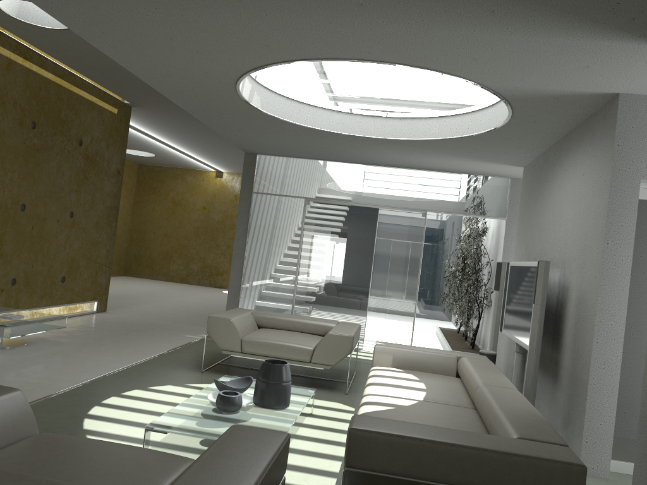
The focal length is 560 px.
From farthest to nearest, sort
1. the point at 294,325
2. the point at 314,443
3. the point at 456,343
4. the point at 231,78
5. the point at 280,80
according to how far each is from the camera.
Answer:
the point at 456,343, the point at 294,325, the point at 280,80, the point at 231,78, the point at 314,443

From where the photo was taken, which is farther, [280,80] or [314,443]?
[280,80]

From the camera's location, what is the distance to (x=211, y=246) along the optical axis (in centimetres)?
1590

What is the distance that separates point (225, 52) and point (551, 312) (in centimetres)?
358

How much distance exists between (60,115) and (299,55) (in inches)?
180

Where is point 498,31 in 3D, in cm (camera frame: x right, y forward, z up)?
(100, 321, 121)

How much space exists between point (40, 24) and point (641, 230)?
5.86m

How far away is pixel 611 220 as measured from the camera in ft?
13.0

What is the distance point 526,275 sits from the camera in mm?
5225

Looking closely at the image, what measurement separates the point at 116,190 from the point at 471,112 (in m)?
5.71

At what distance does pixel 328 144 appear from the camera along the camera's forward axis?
280 inches

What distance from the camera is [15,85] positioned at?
6363 millimetres

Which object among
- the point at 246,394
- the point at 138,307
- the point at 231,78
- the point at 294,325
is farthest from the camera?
the point at 138,307

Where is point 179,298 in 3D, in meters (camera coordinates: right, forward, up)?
(-3.11, 12.08, -1.21)

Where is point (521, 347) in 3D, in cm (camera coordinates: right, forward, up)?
(190, 536, -100)

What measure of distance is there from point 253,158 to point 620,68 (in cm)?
572

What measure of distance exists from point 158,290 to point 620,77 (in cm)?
1135

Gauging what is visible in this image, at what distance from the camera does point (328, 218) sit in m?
8.21

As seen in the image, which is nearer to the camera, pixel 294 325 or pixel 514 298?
pixel 514 298

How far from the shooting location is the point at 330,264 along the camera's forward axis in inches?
322

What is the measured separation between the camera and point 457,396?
397 cm

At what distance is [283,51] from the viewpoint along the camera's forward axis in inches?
155

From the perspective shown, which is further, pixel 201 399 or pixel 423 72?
pixel 423 72
